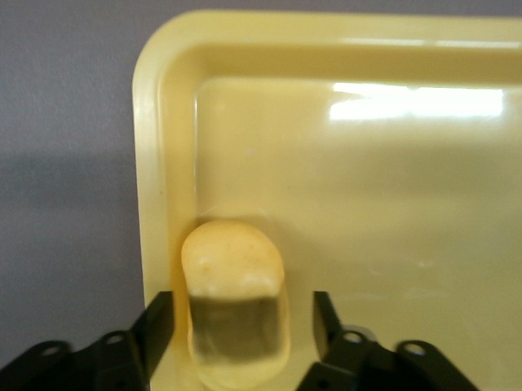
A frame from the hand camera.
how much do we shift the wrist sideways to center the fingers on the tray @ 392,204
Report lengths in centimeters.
Should be 9.2 cm right.
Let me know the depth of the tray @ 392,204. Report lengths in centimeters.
About 20.0 cm.
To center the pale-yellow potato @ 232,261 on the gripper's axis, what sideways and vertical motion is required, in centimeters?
Move 0.7 cm left and 2.8 cm up.
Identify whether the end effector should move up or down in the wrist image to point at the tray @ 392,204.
That's a move up.
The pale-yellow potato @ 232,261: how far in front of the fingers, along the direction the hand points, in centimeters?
About 0.9 cm, forward only.
